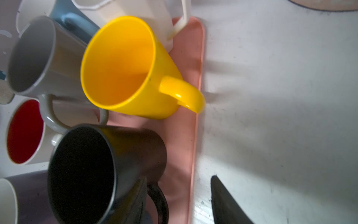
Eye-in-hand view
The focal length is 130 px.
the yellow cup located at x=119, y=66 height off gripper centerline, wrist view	up: 6.5 centimeters
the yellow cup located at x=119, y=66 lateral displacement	left: 6.6 centimeters
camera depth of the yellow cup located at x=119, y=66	14.5 centimeters
